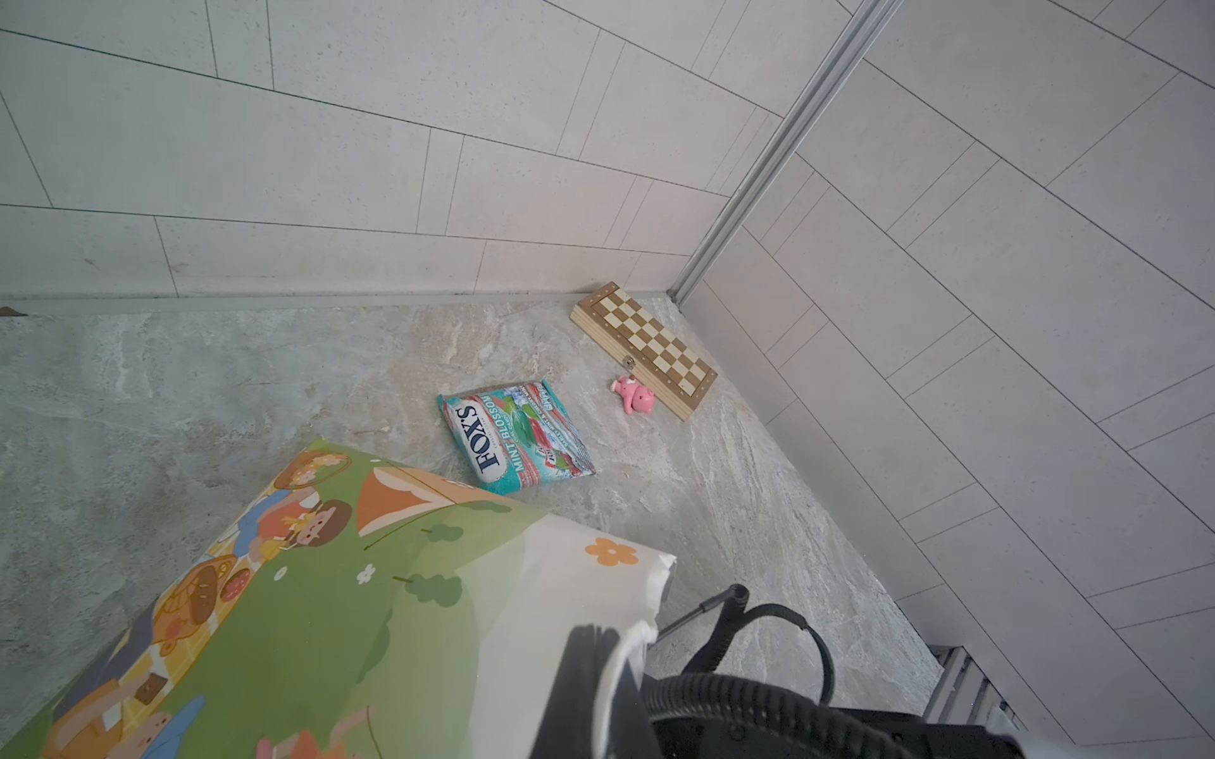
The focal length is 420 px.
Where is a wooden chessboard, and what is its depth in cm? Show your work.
Location: (626, 330)
Edges: (589, 296), (702, 398)
Apparent span = √((702 - 589)² + (398 - 296)²) = 152 px
Physical span ≈ 24.1 cm
Depth = focal length × physical span / apparent span = 420 × 24.1 / 152 = 66.6 cm
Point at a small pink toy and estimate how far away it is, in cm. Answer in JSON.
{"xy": [638, 396], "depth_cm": 62.5}
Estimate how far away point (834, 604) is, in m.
0.58
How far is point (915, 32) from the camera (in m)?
0.58
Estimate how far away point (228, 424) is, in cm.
37.9
